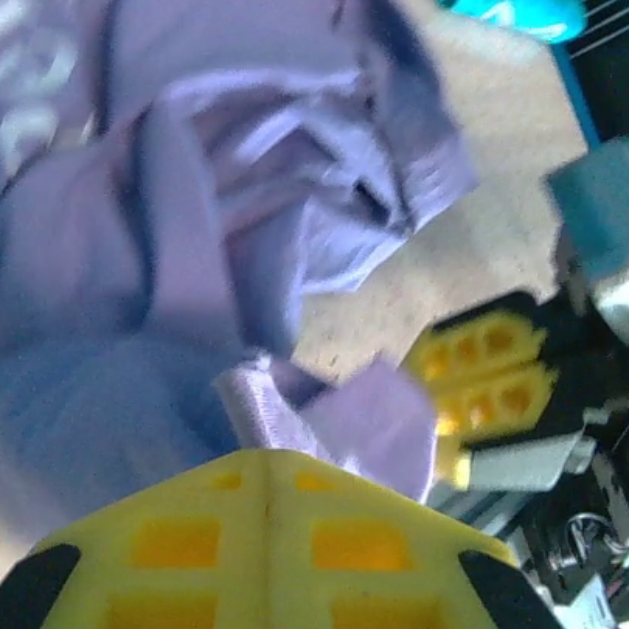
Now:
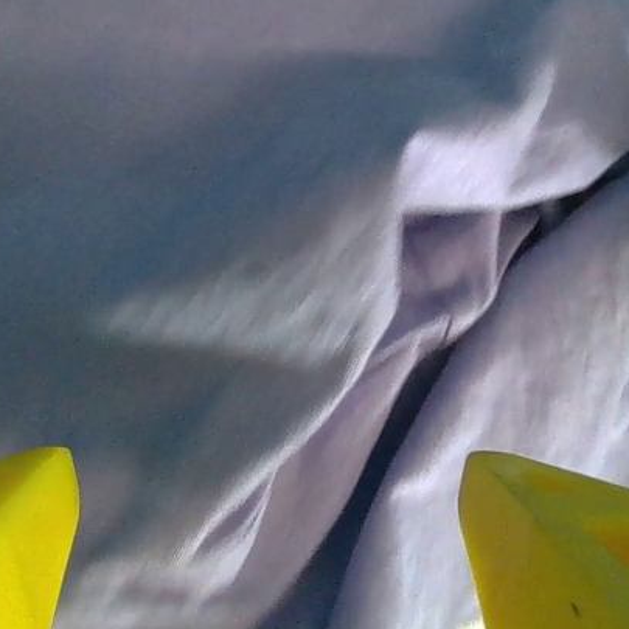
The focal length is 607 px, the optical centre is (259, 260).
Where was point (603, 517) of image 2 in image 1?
on the gripper
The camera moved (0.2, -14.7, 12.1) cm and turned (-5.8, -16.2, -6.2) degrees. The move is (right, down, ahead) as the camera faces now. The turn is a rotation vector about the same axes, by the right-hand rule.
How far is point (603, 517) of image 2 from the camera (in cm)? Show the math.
Match in image 1: it moves with the camera, so can't triangulate
Depth by eye ~ 7.0 cm
